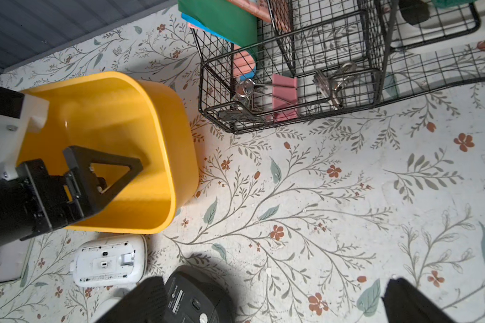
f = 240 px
I need to know whether the upturned white mouse near (109,260) is less than 0.4 m from the hand's fingertips. Yes or no? -> Yes
I need to know whether the black mouse near (201,310) is less than 0.4 m from the hand's fingertips. Yes or no? -> Yes
